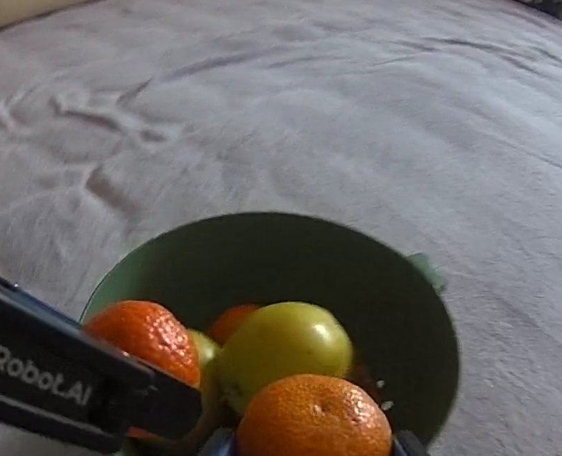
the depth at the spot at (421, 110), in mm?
640

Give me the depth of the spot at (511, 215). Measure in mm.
476

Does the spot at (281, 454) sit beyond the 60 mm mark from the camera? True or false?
True

